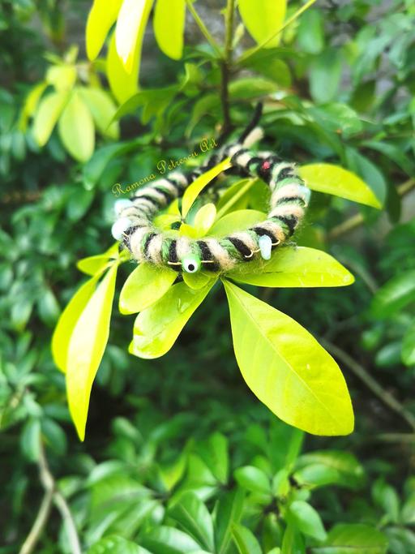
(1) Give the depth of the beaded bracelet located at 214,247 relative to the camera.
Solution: 250 millimetres
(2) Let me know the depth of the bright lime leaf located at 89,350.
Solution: 266 millimetres
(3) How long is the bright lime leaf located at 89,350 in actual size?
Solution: 68 millimetres
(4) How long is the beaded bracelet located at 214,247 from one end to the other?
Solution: 75 millimetres
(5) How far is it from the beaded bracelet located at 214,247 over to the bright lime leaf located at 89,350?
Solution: 63 millimetres
